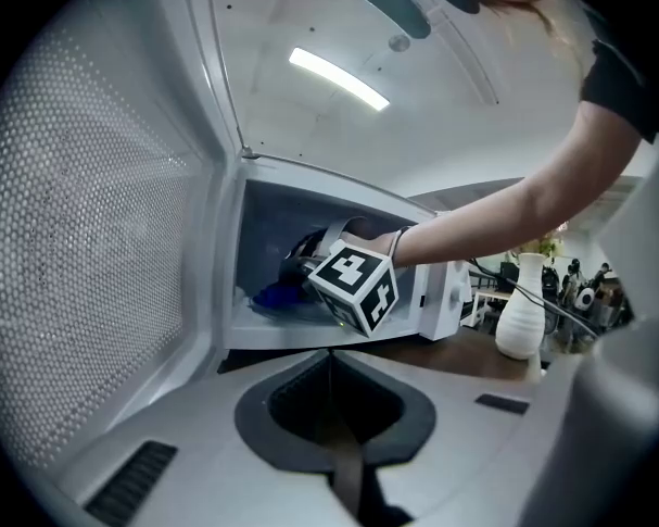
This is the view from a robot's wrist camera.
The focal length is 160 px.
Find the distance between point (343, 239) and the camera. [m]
0.215 meters
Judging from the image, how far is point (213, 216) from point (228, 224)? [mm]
39 millimeters
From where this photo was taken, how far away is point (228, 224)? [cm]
15.7 centimeters
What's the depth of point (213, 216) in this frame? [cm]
12.0 centimeters
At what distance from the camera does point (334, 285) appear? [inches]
6.1 inches
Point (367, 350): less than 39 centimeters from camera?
Yes
